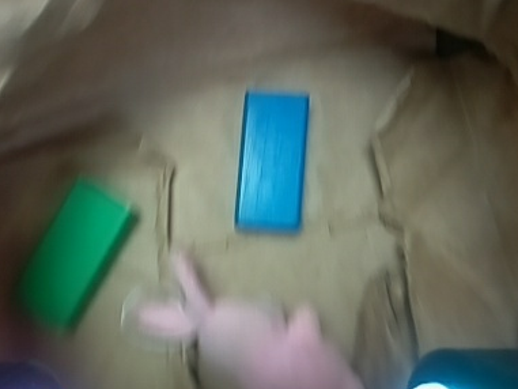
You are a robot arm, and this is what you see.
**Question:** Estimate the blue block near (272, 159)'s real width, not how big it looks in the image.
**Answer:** roughly 29mm

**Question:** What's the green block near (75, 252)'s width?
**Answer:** roughly 32mm

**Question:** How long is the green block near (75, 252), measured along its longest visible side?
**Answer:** roughly 68mm

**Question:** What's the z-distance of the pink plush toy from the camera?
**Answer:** roughly 182mm

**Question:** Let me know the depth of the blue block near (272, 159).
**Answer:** roughly 203mm

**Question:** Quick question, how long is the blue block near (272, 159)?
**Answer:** roughly 64mm

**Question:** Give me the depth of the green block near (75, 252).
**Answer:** roughly 202mm

